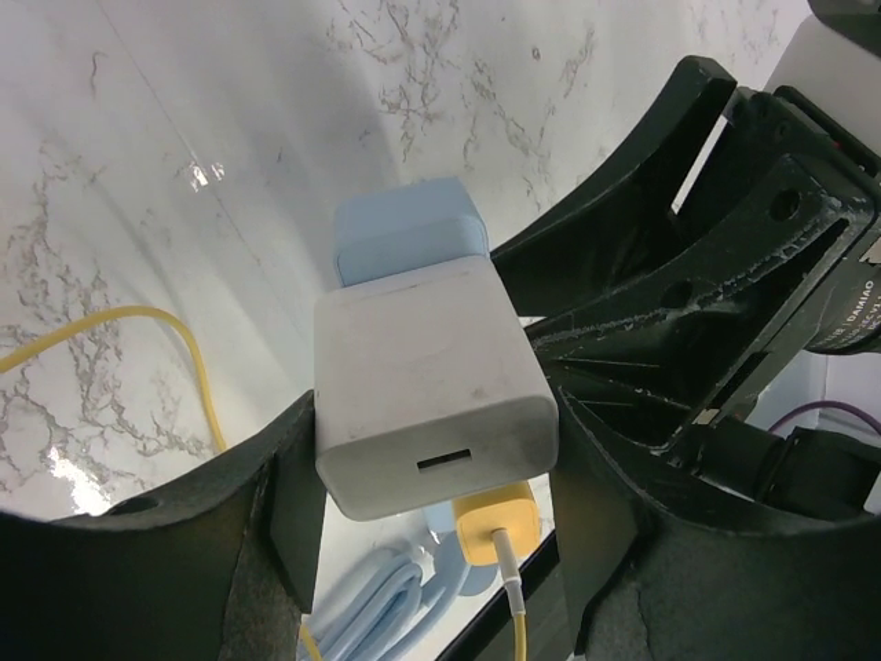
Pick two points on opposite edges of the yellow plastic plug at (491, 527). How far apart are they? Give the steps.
True span ≈ 2.6 cm
Edge pixels: (459, 536), (537, 515)
Span in pixels = √((537 - 459)² + (536 - 515)²) = 81 px
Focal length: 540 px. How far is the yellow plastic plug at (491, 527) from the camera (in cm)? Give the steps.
Distance = focal length × true span / span in pixels = 540 × 2.6 / 81 = 17.3 cm
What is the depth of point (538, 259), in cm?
19.5
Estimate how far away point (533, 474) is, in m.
0.126
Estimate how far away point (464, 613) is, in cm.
36.7
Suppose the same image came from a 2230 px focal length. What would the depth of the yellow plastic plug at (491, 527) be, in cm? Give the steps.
Distance = focal length × true span / span in pixels = 2230 × 2.6 / 81 = 71.6 cm
